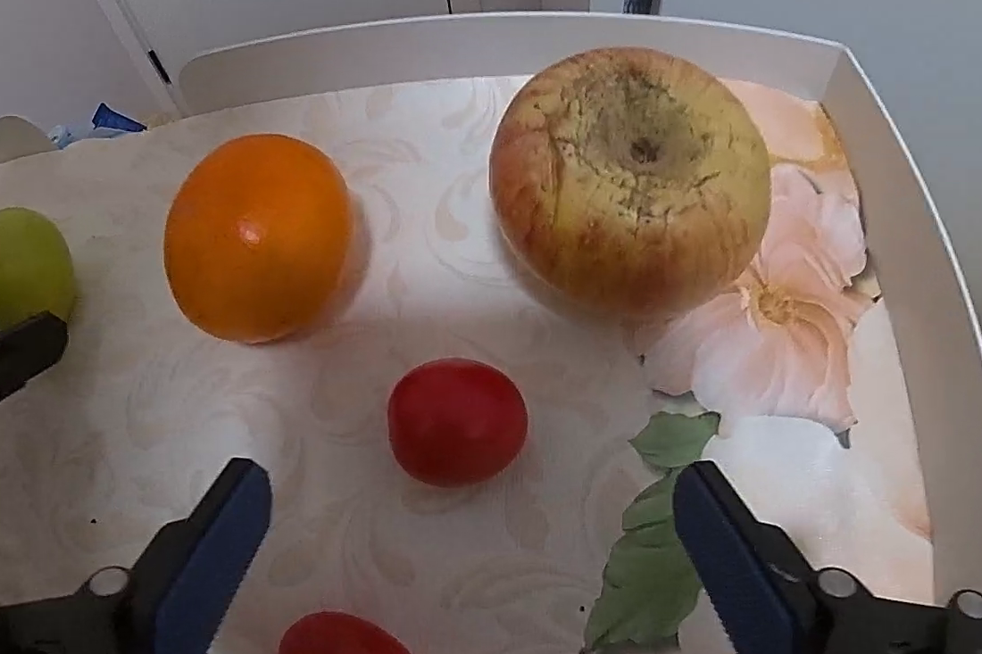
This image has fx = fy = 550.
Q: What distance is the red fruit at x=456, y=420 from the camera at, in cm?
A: It's 12.1 centimeters away.
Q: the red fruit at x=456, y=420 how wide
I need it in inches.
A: That'd be about 1.3 inches.
